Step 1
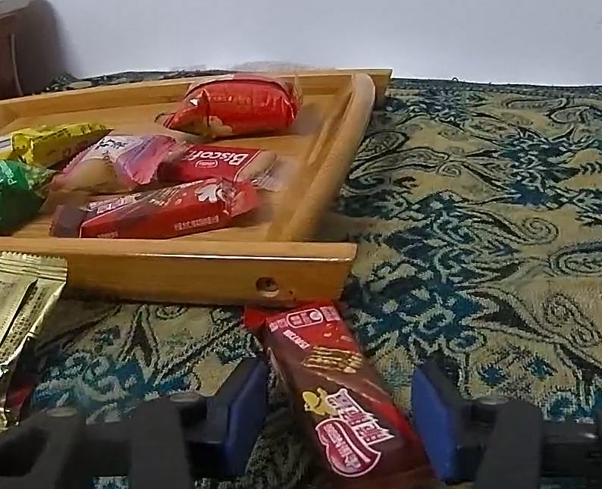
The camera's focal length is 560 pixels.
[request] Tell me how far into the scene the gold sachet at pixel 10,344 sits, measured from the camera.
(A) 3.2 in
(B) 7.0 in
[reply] B
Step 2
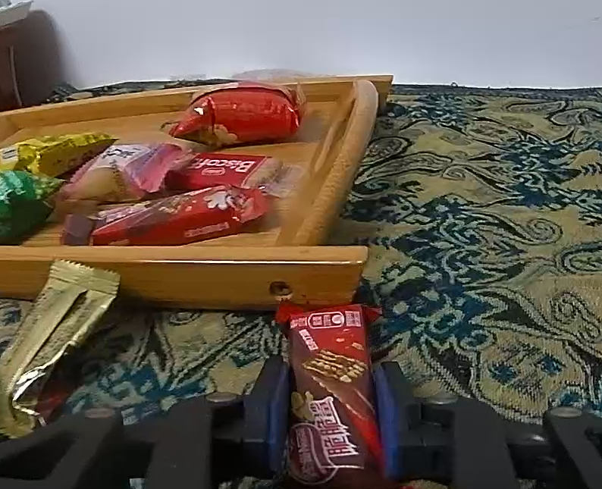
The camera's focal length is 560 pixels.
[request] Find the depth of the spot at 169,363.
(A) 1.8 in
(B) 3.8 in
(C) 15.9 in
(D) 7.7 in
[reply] D
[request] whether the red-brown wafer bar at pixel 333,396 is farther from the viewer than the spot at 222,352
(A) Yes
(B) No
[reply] B
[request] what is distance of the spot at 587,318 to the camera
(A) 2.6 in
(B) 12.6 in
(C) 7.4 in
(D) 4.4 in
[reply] C
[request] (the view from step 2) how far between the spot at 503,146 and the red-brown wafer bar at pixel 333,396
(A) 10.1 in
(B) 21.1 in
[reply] A
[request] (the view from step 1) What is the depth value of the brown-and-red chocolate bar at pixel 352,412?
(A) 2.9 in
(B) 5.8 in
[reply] B
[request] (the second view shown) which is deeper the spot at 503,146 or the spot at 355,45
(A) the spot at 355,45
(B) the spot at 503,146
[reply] A
